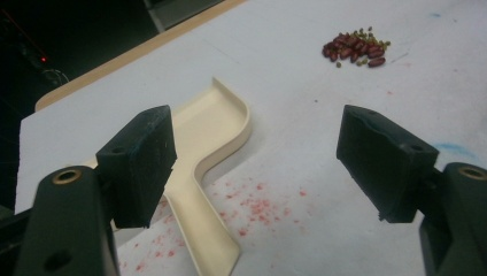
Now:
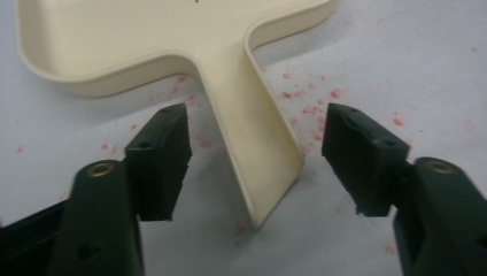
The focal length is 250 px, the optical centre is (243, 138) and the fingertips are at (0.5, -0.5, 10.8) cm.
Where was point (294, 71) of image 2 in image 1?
[232, 179]
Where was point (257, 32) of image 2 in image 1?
[201, 165]
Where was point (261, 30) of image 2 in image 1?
[203, 163]
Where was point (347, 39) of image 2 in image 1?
[262, 149]
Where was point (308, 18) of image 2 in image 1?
[234, 145]
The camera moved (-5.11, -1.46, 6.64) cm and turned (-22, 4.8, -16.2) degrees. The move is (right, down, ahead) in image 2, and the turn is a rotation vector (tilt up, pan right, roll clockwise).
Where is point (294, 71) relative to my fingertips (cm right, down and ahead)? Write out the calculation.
Match in image 1: (232, 179)
Lens distortion: small
With the camera's turn undone = (232, 179) rotated by (22, -4.8, 16.2) degrees = (213, 75)
Parallax in x = 213 - 294 = -81 px
Pixels from centre = 213 - 243 = -30 px
Depth = (focal length * move right - pixels from centre * move ahead) / parallax = (250 * (-5.11) - (-30) * 6.64) / (-81) = (-1277.5 - (-199.2)) / (-81) = -1078.3 / (-81) = 13.3 cm
Right of the camera = (x - centre x) * depth / focal length = (294 - 243) * 13.3 / 250 = 2.7 cm
Down from the camera = (y - centre y) * depth / focal length = (71 - 138) * 13.3 / 250 = -3.6 cm
Offset = (right, down, depth) - fingertips = (2.7, -3.6, 13.3) - (0.5, -0.5, 10.8) = (2.2, -3.1, 2.5) cm
If I closed now, would that point be between the fingertips? no
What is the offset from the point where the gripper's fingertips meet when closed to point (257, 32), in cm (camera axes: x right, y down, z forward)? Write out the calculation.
Match in image 1: (201, 165)
Lens distortion: small
With the camera's turn undone = (201, 165) rotated by (22, -4.8, 16.2) degrees = (185, 51)
Parallax in x = 185 - 257 = -72 px
Pixels from centre = 185 - 243 = -58 px
Depth = (focal length * move right - pixels from centre * move ahead) / parallax = (250 * (-5.11) - (-58) * 6.64) / (-72) = (-1277.5 - (-385.12)) / (-72) = -892.38 / (-72) = 12.4 cm
Right of the camera = (x - centre x) * depth / focal length = (257 - 243) * 12.4 / 250 = 0.7 cm
Down from the camera = (y - centre y) * depth / focal length = (32 - 138) * 12.4 / 250 = -5.3 cm
Offset = (right, down, depth) - fingertips = (0.7, -5.3, 12.4) - (0.5, -0.5, 10.8) = (0.2, -4.8, 1.6) cm
If I closed now, would that point be between the fingertips? no
